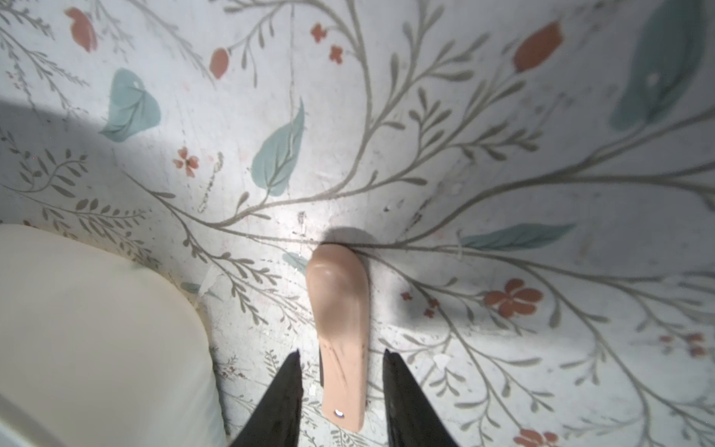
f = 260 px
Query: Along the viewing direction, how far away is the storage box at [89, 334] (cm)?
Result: 8.9 cm from the camera.
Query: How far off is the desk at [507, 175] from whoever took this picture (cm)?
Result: Roughly 7.3 cm from the viewpoint.
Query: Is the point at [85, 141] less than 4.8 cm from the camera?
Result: no
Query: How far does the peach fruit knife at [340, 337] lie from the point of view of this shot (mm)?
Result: Looks like 99 mm.
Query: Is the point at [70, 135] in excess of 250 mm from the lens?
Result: no
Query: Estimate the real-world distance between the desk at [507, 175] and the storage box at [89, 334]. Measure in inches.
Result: Estimated: 5.8 in.
